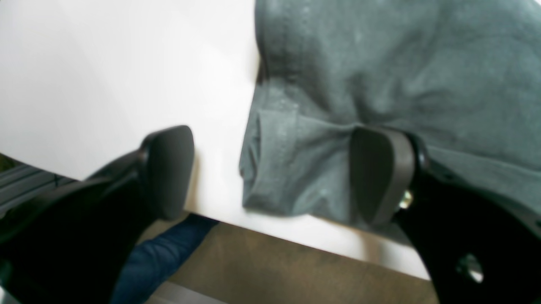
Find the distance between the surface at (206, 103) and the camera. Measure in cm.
about 12.9 centimeters
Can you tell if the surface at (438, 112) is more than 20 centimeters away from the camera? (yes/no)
no
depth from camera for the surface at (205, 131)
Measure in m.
about 0.135 meters
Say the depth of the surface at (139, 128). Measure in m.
about 0.145 meters
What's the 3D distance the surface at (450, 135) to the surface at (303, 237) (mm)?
about 94 millimeters
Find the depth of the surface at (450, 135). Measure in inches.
about 4.1 inches
